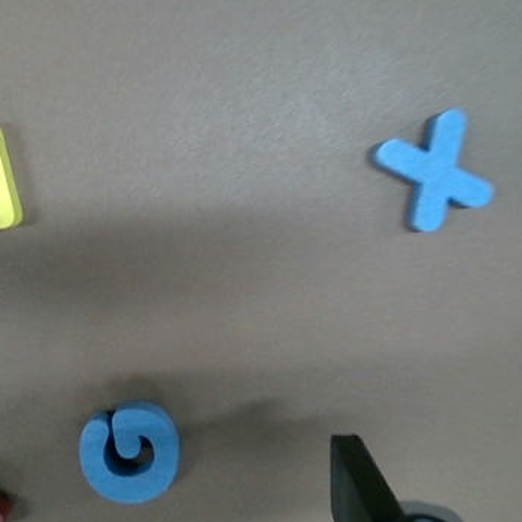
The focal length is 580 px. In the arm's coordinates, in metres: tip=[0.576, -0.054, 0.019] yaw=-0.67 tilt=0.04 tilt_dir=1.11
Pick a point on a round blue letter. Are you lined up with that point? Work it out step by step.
Round blue letter: pixel (127, 452)
Spot straight below the gripper: (165, 422)
Error right in the image: about -0.012 m
Error up in the image: about -0.011 m
Image right, in the arm's axes = (cos(yaw), sin(yaw)) = (cos(-0.67), sin(-0.67)) = (0.784, -0.621)
Image up, in the arm's axes = (-sin(yaw), cos(yaw)) = (0.621, 0.784)
Move = error right * image right + error up * image up = -0.012 * (0.784, -0.621) + (-0.011) * (0.621, 0.784) = (-0.016, -0.001) m
Target = tip + move = (0.576, -0.054) + (-0.016, -0.001) = (0.560, -0.055) m
Distance to move = sqrt((-0.016)^2 + (-0.001)^2) = 0.016 m
Lined up (within 0.02 m)? 0.016 < 0.02, so yes
